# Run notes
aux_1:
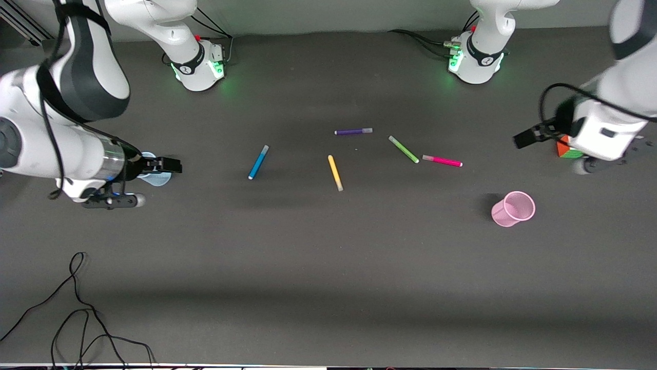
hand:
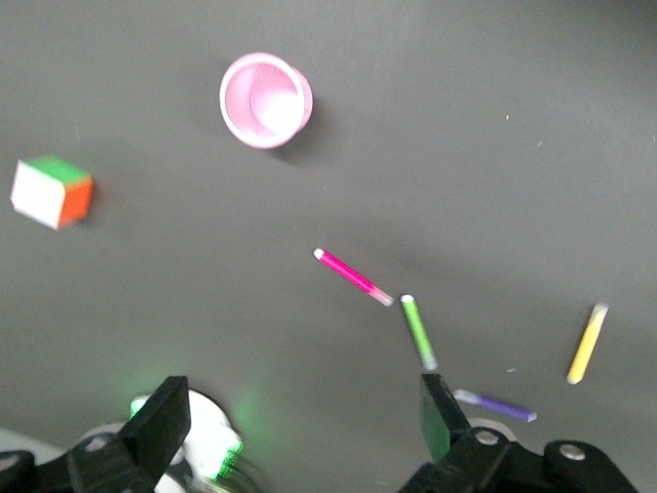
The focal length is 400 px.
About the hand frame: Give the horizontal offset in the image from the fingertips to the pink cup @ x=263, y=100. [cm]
Left by 7.6 centimetres.
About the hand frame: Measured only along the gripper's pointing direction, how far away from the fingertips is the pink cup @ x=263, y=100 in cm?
Approximately 36.1 centimetres.
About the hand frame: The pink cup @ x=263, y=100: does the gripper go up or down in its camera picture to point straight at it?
Up.
